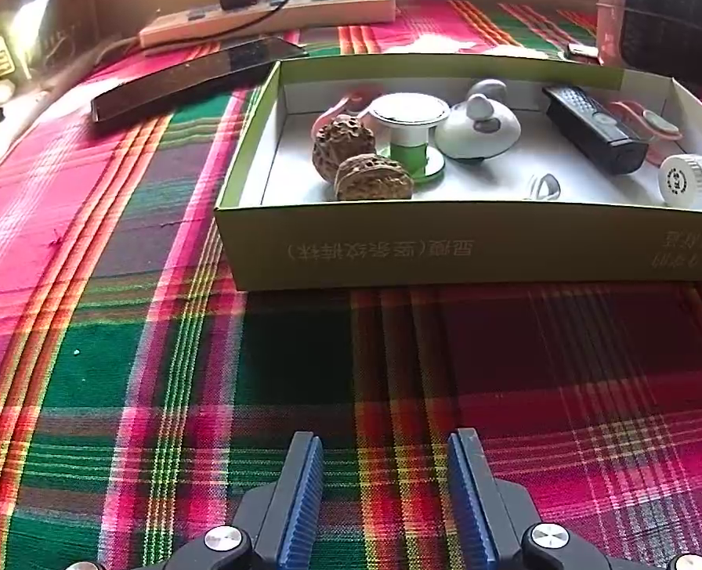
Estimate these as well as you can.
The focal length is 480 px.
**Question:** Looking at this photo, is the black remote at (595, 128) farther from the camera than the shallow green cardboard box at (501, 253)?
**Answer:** yes

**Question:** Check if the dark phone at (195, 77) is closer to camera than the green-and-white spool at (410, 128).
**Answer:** no

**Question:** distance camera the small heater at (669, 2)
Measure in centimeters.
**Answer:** In camera coordinates, the small heater at (669, 2) has a depth of 24.9cm.

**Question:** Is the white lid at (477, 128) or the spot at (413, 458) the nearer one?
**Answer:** Checking the white lid at (477, 128) against the spot at (413, 458), the one with less depth is the spot at (413, 458).

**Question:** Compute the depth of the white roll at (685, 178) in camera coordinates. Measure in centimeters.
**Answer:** In camera coordinates, the white roll at (685, 178) has a depth of 17.8cm.

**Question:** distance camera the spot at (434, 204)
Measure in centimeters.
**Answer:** The spot at (434, 204) sits 13.8cm from the camera.

